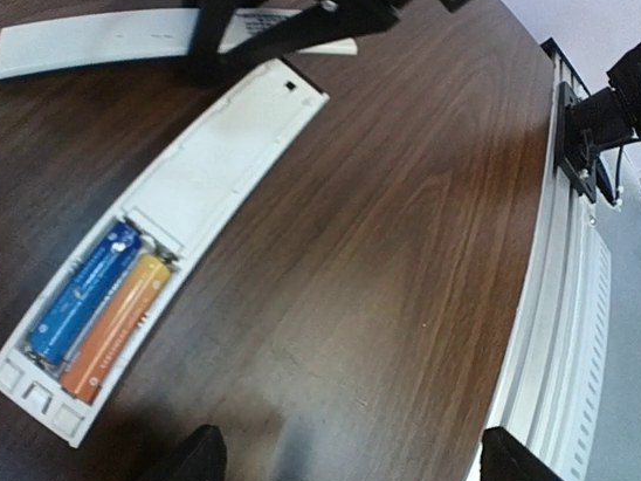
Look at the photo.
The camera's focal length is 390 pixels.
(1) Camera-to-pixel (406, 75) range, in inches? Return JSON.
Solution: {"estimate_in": 9.1}
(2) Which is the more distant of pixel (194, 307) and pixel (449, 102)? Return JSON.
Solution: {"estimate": "pixel (449, 102)"}
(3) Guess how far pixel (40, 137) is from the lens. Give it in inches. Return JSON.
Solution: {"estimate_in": 4.4}
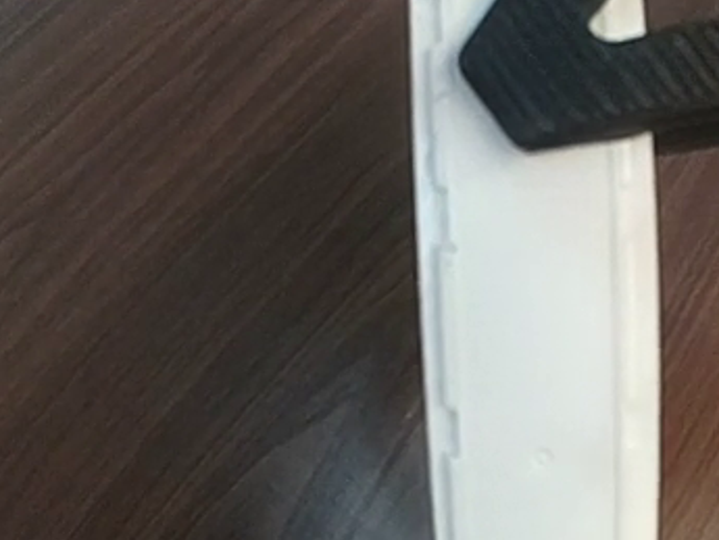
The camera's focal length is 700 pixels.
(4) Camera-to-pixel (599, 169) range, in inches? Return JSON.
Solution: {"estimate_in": 3.1}
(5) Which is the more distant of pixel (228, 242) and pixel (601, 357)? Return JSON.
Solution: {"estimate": "pixel (228, 242)"}
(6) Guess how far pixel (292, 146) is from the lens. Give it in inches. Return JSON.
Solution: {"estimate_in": 12.9}
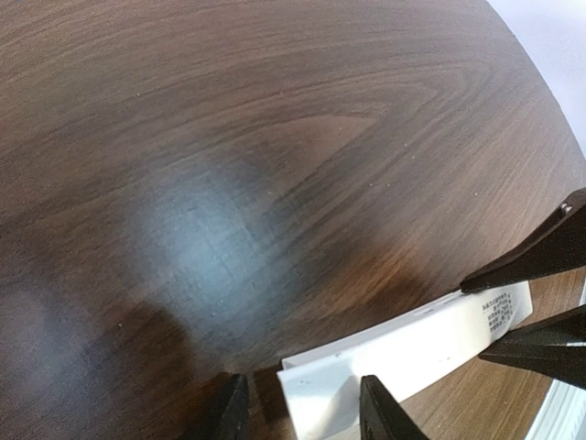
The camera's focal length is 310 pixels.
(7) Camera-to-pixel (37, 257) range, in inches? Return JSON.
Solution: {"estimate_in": 3.4}
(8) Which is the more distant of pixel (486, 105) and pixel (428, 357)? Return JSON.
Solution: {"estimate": "pixel (486, 105)"}
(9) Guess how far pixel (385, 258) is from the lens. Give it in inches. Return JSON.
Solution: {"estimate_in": 5.6}
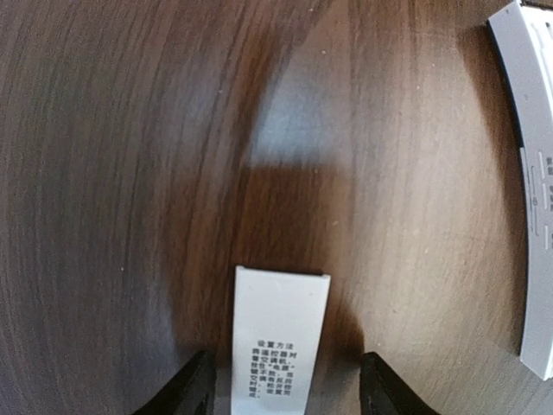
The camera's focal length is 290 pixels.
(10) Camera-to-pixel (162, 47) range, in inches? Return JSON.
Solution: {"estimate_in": 3.2}
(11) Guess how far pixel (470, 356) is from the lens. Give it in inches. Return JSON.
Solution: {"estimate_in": 3.9}
